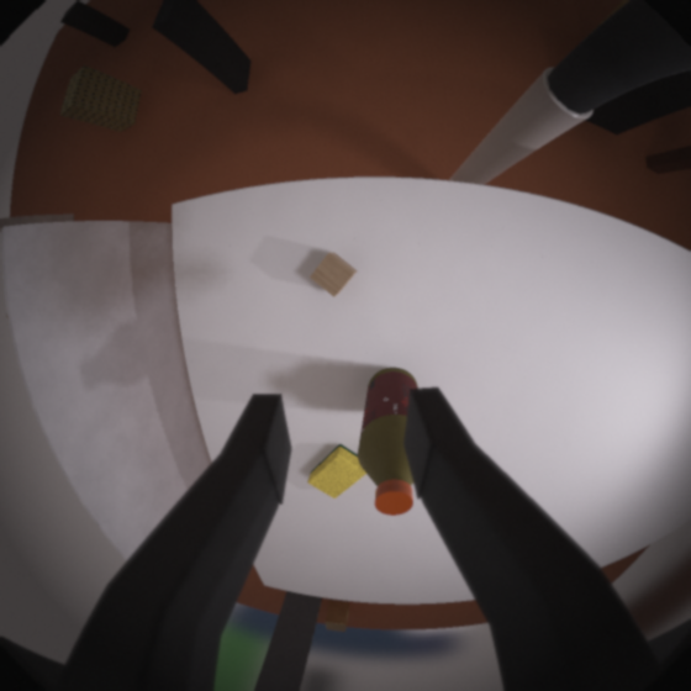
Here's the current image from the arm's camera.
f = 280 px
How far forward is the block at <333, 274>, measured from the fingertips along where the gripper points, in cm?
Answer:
24.1 cm
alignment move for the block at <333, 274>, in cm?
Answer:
left 0.8 cm, up 0.1 cm
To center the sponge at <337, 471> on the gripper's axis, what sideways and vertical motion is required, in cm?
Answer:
left 0.8 cm, down 28.2 cm
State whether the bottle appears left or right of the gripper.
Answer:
right
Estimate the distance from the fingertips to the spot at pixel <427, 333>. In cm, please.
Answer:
28.2 cm
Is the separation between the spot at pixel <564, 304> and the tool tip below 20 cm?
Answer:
no
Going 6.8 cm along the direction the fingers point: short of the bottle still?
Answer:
yes
